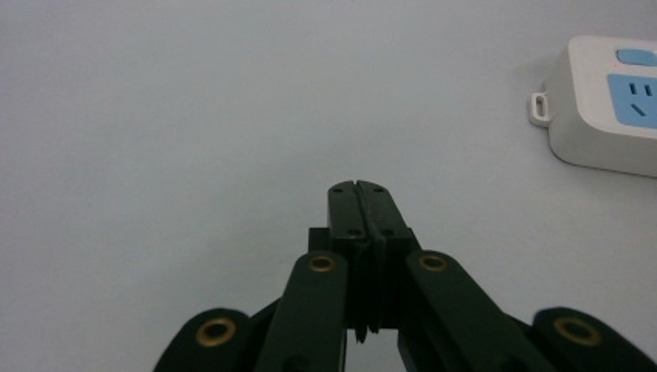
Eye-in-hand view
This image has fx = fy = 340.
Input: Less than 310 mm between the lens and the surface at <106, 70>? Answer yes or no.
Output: yes
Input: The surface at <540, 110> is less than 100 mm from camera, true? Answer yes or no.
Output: no
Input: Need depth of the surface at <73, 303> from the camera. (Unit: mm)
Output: 153 mm
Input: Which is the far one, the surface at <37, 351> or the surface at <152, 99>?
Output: the surface at <152, 99>
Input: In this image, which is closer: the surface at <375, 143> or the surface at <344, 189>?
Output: the surface at <344, 189>
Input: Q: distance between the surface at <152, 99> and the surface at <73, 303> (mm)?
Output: 127 mm
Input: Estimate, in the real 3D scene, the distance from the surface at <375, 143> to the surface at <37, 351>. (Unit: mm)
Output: 185 mm
